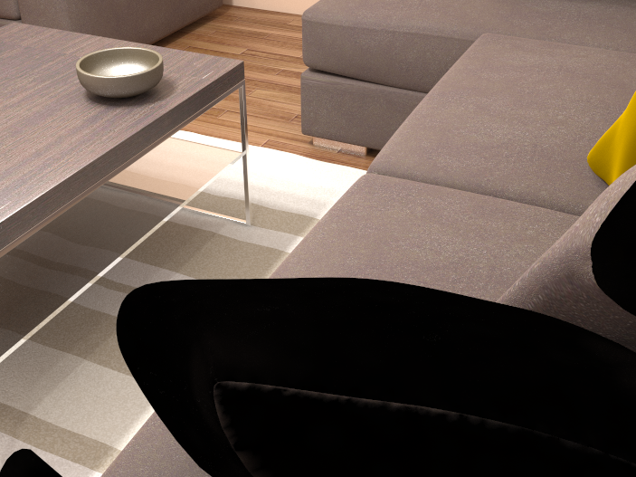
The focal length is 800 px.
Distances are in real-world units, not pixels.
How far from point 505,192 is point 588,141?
284 millimetres

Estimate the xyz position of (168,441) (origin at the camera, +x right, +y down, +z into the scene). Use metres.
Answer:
(-0.20, 0.27, 1.10)

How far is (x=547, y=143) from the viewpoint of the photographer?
5.88ft

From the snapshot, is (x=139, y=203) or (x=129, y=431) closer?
(x=129, y=431)

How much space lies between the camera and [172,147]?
2450 millimetres

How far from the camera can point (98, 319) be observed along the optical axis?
7.13 feet

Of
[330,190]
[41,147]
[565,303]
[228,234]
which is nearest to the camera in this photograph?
[565,303]

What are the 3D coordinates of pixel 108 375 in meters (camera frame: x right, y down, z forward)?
(-0.52, 0.33, 1.99)

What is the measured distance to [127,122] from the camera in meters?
1.92

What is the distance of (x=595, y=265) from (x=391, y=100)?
1.73 m

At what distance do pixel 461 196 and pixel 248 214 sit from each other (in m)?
1.04

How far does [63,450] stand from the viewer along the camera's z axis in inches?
70.7

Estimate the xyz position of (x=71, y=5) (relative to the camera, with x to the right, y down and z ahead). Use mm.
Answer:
(-1015, -959, 3261)

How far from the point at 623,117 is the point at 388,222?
0.48 metres

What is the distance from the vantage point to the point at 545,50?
7.62 ft

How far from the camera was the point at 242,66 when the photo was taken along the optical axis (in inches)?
89.1

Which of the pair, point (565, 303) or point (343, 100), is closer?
point (565, 303)

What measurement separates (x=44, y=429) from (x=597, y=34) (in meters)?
1.91

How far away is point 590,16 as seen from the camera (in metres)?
2.54

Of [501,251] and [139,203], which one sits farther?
[139,203]

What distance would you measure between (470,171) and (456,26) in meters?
1.01

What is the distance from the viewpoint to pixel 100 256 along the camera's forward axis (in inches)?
77.0

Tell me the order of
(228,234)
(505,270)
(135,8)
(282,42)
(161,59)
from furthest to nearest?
(282,42) > (135,8) > (228,234) > (161,59) > (505,270)
